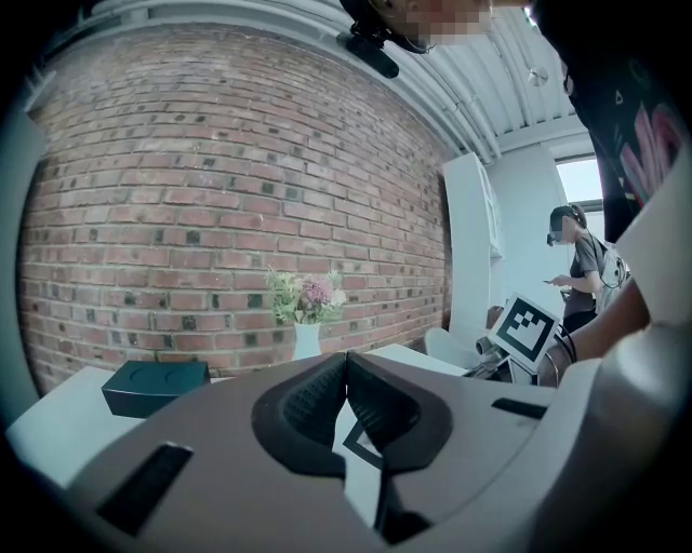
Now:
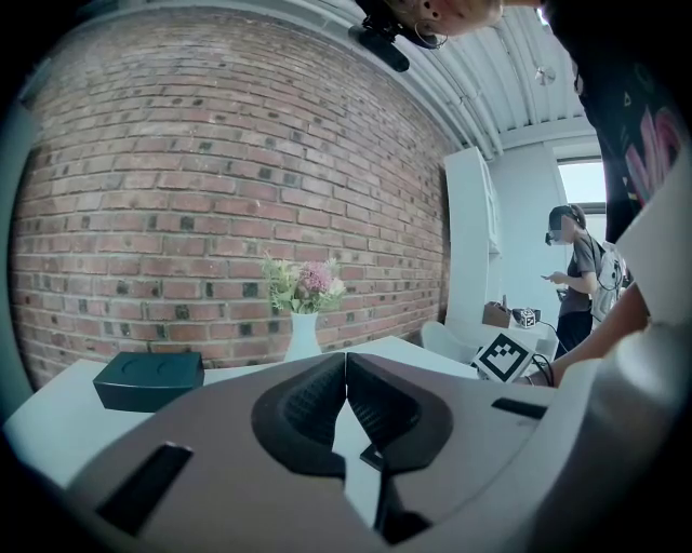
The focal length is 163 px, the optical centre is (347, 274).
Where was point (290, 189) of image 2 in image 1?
[292, 203]
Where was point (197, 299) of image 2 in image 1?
[203, 310]
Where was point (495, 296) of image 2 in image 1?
[498, 300]
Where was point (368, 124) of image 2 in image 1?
[366, 136]
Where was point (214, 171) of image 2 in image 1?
[218, 186]
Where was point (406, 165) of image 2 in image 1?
[404, 174]
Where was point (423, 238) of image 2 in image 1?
[424, 245]
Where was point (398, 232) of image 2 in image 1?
[399, 241]
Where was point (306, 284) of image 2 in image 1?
[309, 296]
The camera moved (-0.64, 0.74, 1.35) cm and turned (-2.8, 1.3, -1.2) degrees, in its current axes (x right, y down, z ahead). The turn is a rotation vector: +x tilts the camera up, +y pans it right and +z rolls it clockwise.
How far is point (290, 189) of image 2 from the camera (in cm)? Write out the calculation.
Same point in image 1: (292, 203)
Lens distortion: too large to triangulate
Depth ≈ 48.9 cm
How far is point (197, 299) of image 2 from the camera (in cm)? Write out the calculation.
Same point in image 1: (203, 310)
Lens distortion: too large to triangulate
Depth ≈ 35.6 cm
